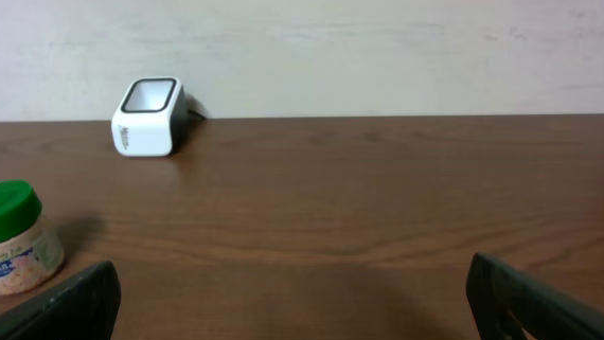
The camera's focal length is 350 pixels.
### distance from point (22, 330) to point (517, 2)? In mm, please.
~634 millimetres

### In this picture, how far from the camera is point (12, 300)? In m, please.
Its depth is about 0.290 metres.

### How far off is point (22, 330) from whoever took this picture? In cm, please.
I'd estimate 6.0 centimetres.

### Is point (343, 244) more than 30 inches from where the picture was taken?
No

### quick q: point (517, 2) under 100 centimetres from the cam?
Yes

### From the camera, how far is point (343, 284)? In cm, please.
It's 29.9 centimetres away.

